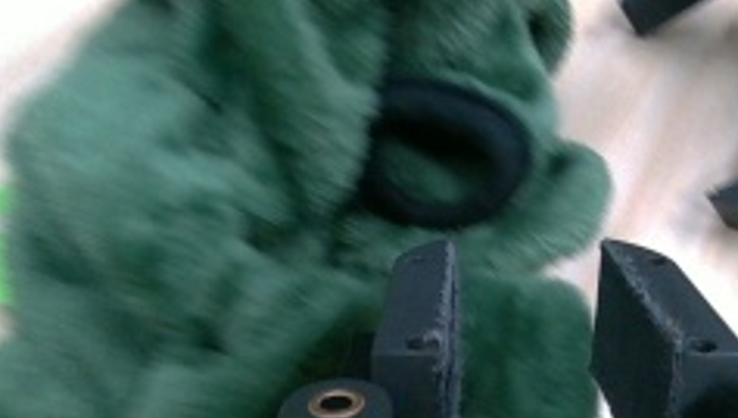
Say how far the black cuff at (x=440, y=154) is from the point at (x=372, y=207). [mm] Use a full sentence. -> Measured point to point, the black cuff at (x=440, y=154) and the point at (x=372, y=207) are 20mm apart.
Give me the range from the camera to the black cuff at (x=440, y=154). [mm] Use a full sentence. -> Measured from the camera, the black cuff at (x=440, y=154) is 159mm away.
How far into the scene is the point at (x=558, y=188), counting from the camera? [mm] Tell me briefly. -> The point at (x=558, y=188) is at a depth of 164mm.
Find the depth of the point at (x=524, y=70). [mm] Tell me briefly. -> The camera is separated from the point at (x=524, y=70) by 156mm.
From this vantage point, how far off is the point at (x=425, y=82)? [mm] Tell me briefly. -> The point at (x=425, y=82) lies at roughly 151mm from the camera.
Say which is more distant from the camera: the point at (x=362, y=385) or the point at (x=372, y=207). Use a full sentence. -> Of the two, the point at (x=362, y=385) and the point at (x=372, y=207), the farther is the point at (x=372, y=207).
